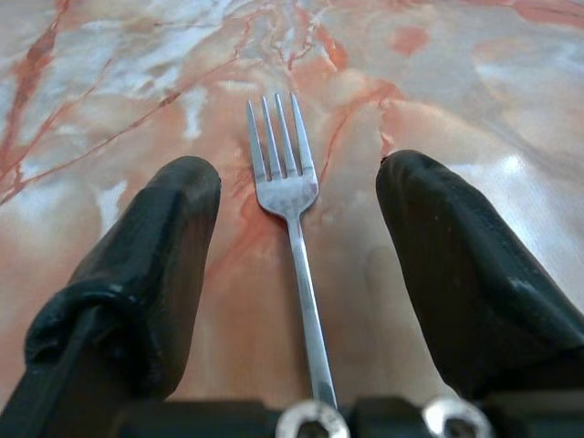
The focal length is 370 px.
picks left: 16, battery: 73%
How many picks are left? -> There are 16 picks left.
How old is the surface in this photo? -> Can't tell from the photo.
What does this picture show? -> A metal fork lies on a shiny marbled surface between two dark gripper fingers.
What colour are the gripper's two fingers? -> The gripper's fingers are black.
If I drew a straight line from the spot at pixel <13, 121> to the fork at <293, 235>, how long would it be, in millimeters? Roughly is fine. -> 173 millimetres
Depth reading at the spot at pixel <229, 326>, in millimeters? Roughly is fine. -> 114 millimetres
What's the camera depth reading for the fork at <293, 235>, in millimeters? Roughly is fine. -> 127 millimetres
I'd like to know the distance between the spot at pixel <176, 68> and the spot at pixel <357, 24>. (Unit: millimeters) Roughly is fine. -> 108 millimetres
